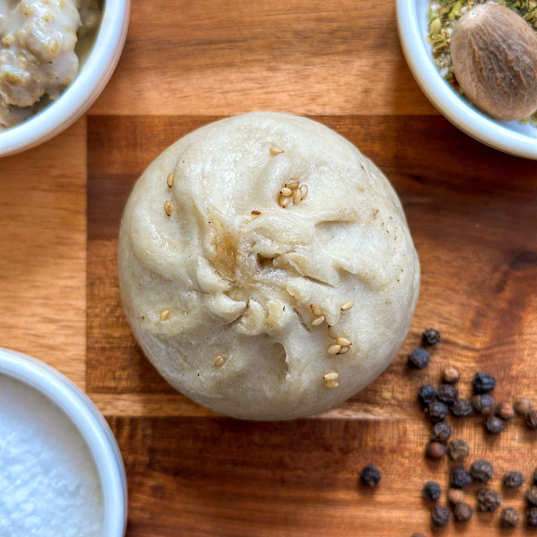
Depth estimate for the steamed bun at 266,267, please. 19.5 cm
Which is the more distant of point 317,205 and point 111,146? Point 111,146
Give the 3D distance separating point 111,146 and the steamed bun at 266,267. 7.0 cm
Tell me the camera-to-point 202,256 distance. 19.7 cm
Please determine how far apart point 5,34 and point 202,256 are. 7.5 cm
